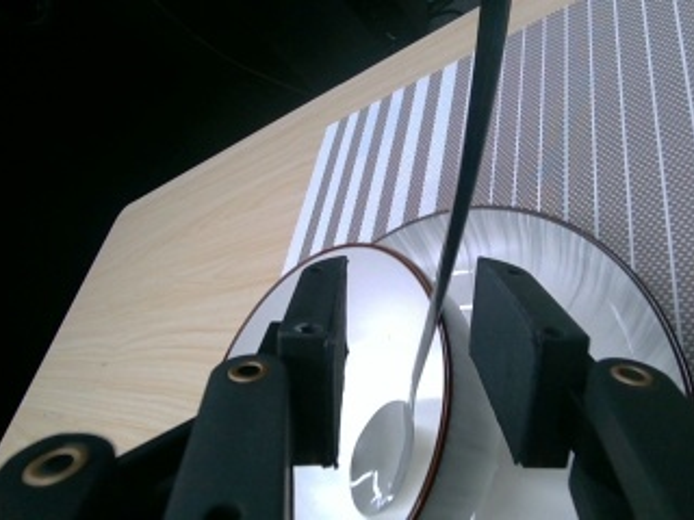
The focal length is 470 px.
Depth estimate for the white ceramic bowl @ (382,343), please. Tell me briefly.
The white ceramic bowl @ (382,343) is at a depth of 7.2 inches.
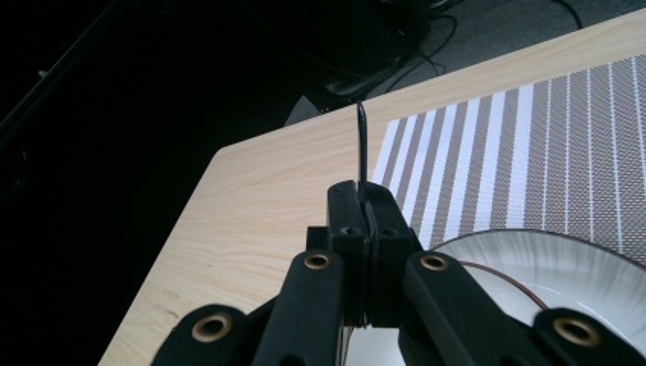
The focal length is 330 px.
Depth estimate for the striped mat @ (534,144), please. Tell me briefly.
The striped mat @ (534,144) is at a depth of 10.1 inches.
